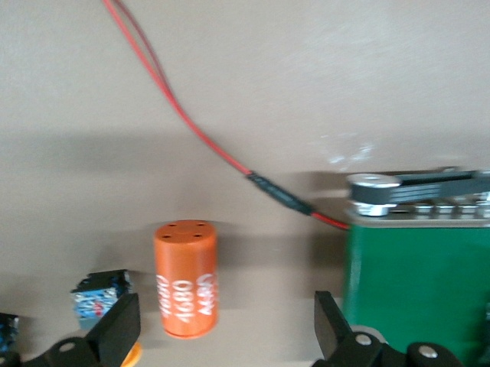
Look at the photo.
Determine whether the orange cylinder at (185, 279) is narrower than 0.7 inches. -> no
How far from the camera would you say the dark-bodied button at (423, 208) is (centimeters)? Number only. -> 18.4
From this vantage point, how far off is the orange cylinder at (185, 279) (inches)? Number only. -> 8.3
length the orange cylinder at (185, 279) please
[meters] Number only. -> 0.089
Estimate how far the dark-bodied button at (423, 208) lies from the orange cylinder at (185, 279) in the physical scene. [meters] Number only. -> 0.165
